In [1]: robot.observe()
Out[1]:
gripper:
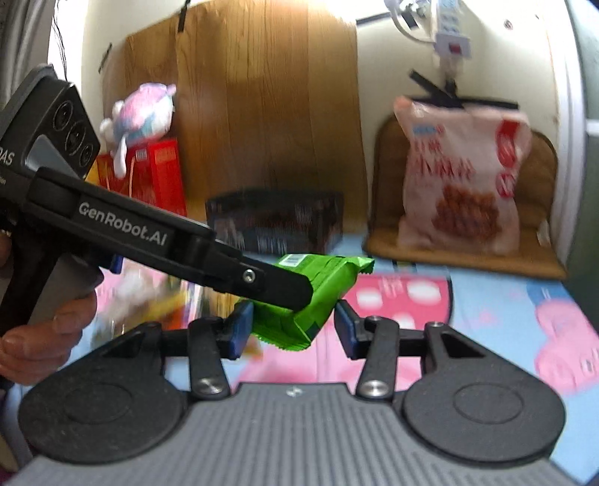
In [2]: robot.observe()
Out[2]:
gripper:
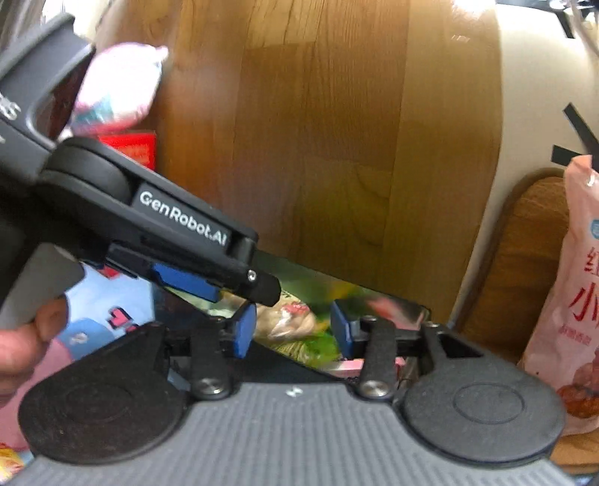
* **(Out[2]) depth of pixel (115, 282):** 0.324 metres
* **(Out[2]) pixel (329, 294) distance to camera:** 0.252 metres
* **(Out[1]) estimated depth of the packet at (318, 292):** 0.128 metres
